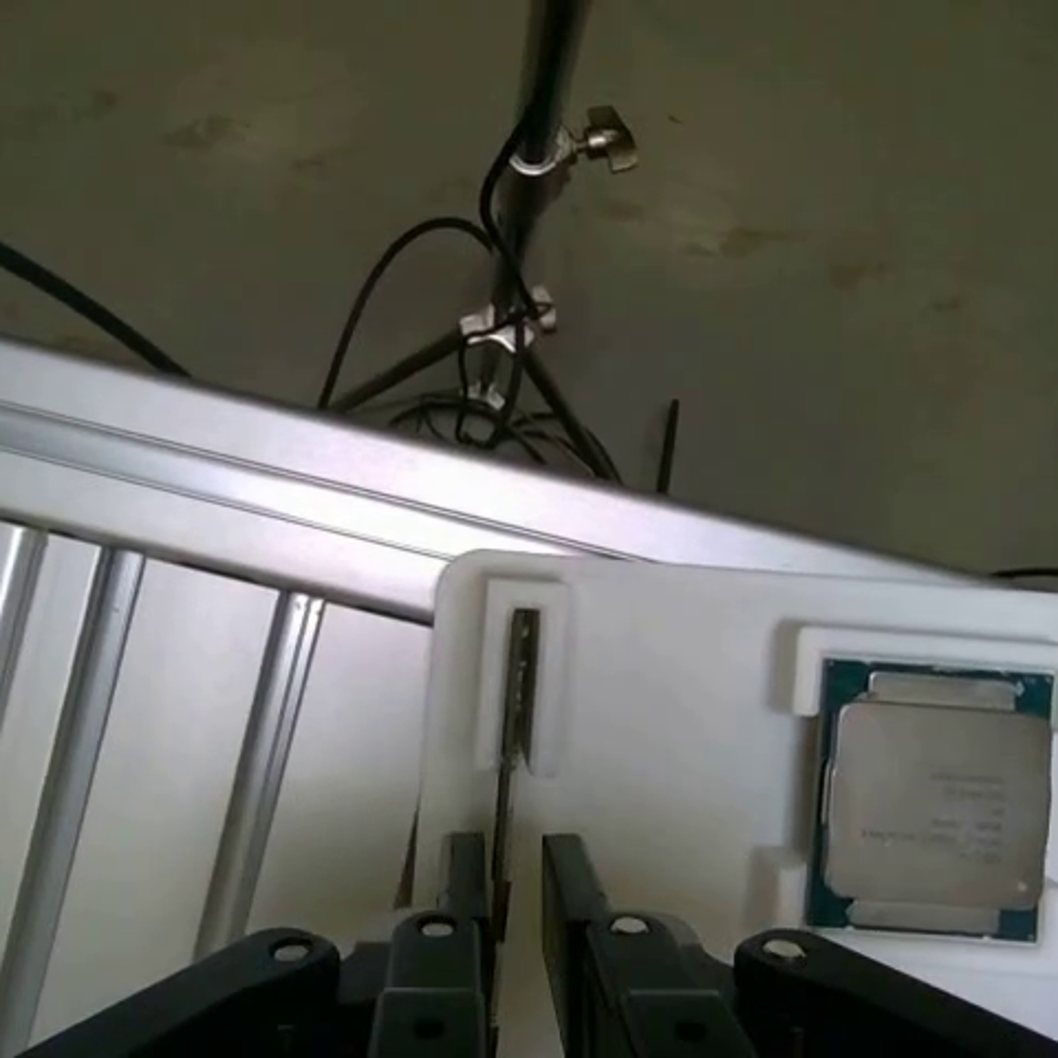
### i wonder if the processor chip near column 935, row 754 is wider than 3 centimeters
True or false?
True.

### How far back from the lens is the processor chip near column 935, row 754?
6.5 inches, roughly.

